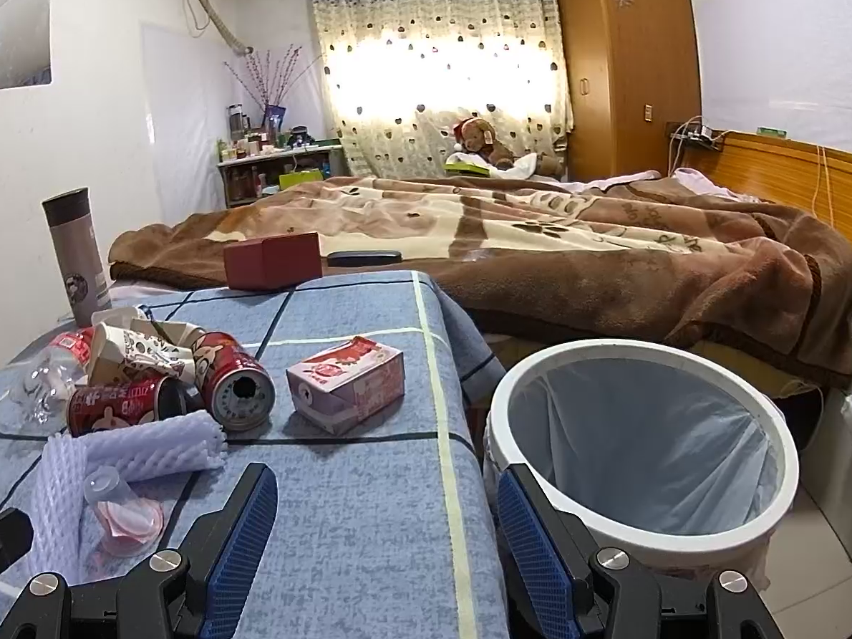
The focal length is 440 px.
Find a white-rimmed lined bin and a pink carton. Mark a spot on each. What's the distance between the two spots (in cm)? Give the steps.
White-rimmed lined bin: pixel (643, 347), depth ≈ 34.9 cm
Pink carton: pixel (346, 382), depth ≈ 28.3 cm
Offset in the image plane ≈ 26.0 cm
Depth offset = 34.9 − 28.3 = 6.6 cm
Total distance = √(offset in the image plane² + depth offset²) = √(26.0² + 6.6²) = 26.8 cm
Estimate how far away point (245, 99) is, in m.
2.402
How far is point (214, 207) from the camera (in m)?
2.313
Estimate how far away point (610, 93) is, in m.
1.587
